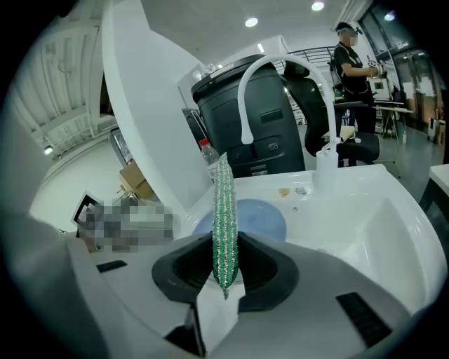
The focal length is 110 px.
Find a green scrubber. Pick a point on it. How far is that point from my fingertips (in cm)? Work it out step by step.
Where the fingertips would meet: at (219, 229), depth ≈ 10.7 cm
Green scrubber: at (223, 210), depth ≈ 9.9 cm
Forward = object depth - fingertip depth = 9.9 - 10.7 = -0.8 cm
Right of the fingertips ≈ 0.5 cm
Down from the fingertips ≈ -2.4 cm
Distance = sqrt(forward^2 + right^2 + down^2) = sqrt((-0.8)^2 + 0.5^2 + (-2.4)^2) = 2.6 cm
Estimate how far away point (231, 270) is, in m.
0.073
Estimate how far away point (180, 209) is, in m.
0.436
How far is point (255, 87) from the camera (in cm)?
42.8
